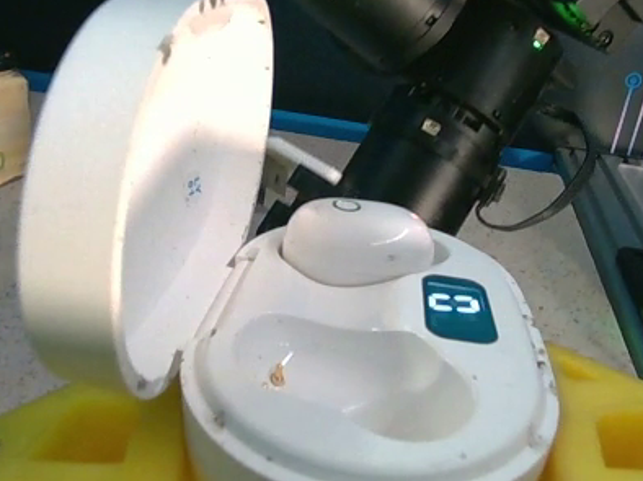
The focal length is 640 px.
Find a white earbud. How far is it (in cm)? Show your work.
Position in the image: (340, 242)
Edge pixels: (283, 242), (433, 242)
Span in the image = 433 - 283 = 150 px
Real span ≈ 2.0 cm
Distance = focal length · real span / span in the image = 640 · 2.0 / 150 = 8.5 cm
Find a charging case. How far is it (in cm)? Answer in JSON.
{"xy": [354, 356], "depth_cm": 6.6}
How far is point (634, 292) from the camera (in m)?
0.45
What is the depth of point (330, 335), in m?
0.07
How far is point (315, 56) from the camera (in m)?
0.70
